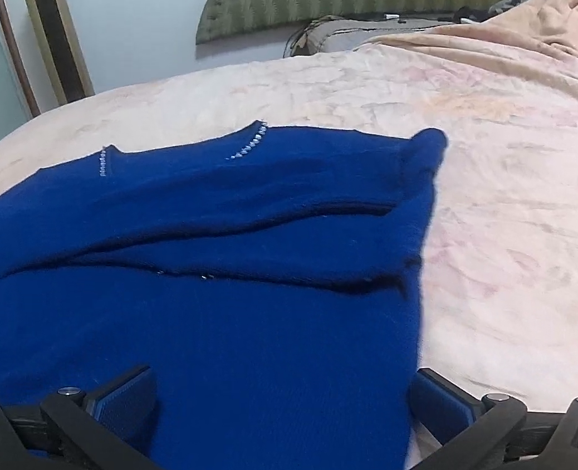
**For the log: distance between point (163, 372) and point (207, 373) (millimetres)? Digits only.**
22

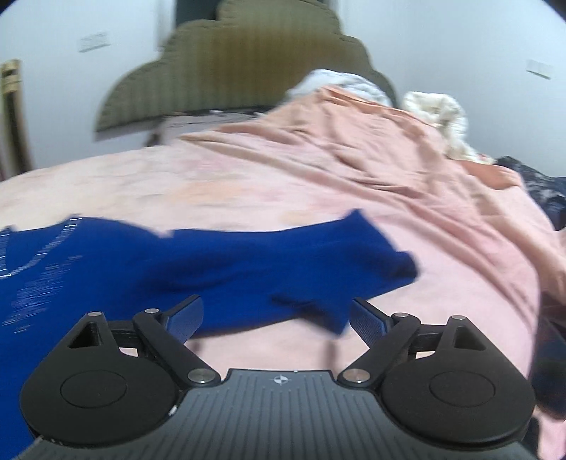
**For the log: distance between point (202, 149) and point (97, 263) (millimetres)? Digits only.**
384

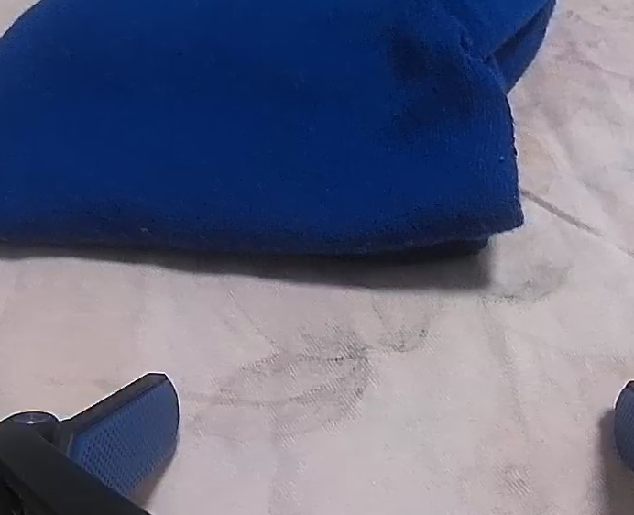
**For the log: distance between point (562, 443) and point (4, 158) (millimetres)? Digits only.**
181

